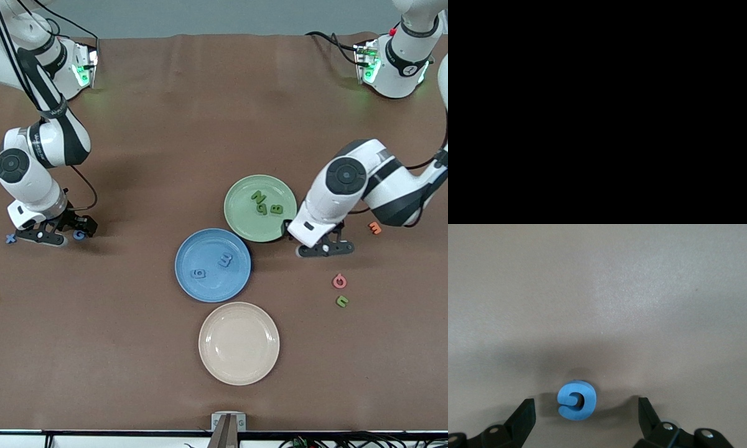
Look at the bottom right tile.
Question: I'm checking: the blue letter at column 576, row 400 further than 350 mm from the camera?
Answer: no

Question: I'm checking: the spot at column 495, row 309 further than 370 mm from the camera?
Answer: no

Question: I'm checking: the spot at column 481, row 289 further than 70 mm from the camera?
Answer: yes

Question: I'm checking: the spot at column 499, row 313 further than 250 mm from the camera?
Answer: no

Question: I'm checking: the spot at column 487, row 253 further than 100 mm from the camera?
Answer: yes

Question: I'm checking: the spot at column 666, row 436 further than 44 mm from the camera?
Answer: yes

